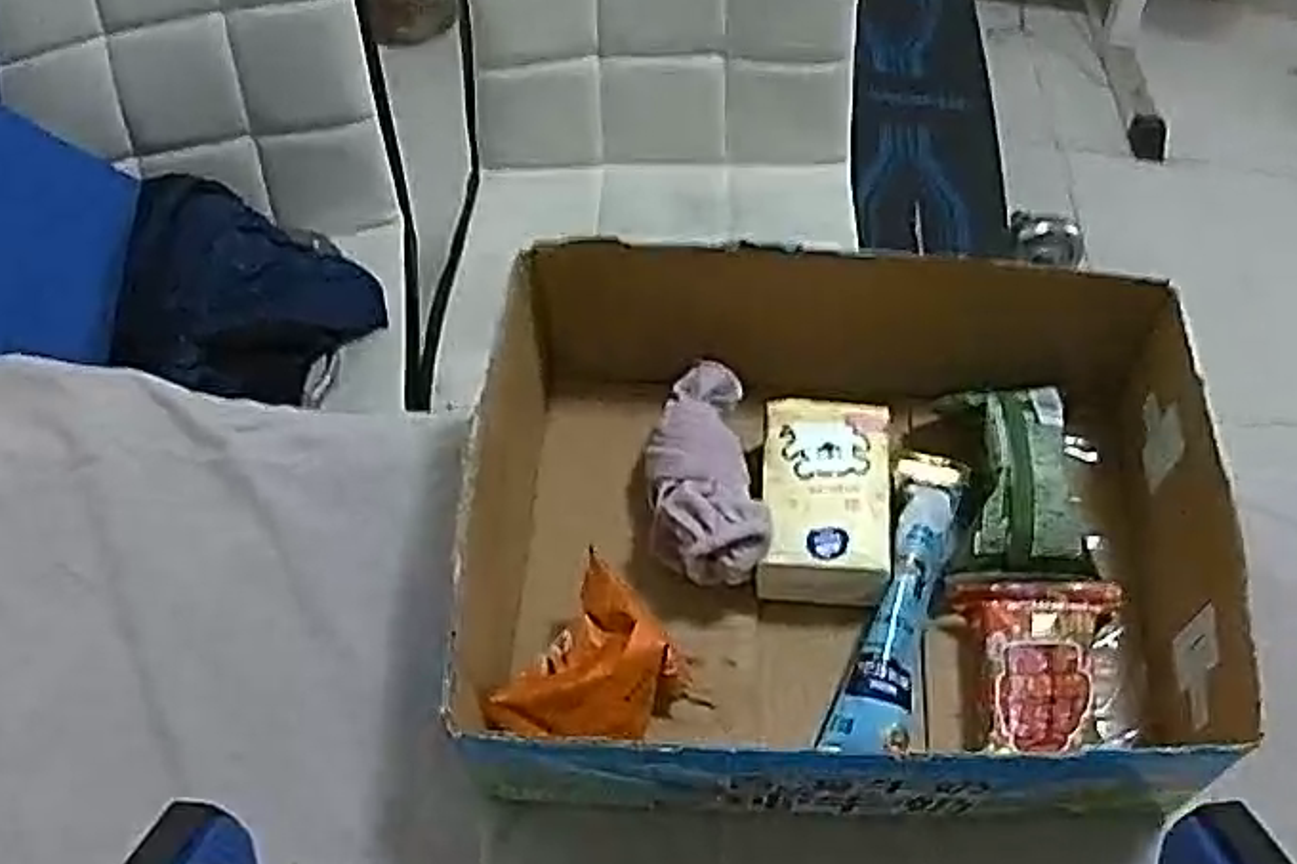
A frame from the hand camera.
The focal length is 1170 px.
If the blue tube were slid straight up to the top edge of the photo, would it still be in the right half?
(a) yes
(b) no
(a) yes
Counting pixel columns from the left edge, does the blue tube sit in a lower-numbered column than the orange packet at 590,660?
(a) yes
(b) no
(b) no
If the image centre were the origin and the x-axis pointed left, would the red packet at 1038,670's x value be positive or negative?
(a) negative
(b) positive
(a) negative
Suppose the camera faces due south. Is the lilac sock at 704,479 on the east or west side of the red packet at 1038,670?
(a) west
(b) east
(b) east
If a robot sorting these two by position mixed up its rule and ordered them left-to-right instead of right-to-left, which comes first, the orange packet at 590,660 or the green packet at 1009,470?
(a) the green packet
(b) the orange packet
(b) the orange packet
